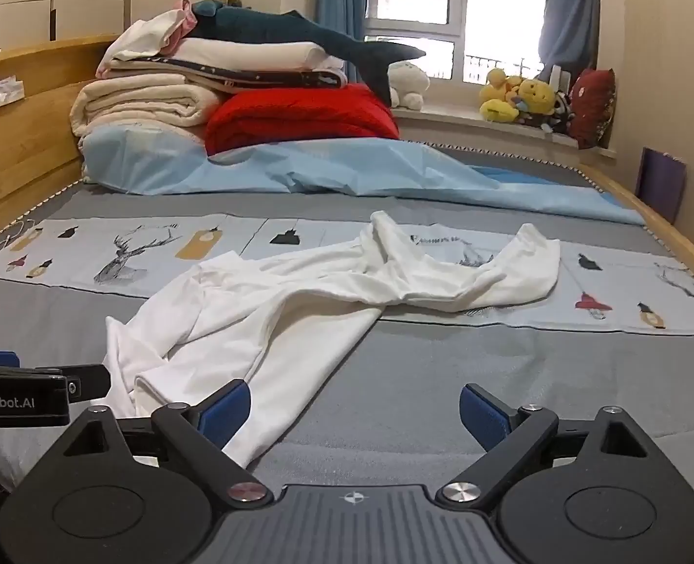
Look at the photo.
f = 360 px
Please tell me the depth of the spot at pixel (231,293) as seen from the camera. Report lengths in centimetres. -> About 50.8 cm
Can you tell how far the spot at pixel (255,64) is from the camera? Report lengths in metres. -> About 0.932 m
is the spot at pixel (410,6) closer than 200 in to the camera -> Yes
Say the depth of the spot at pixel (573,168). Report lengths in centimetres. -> About 130.2 cm
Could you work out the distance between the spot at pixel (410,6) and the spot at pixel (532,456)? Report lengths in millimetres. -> About 2492 mm
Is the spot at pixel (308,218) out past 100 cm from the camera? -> No
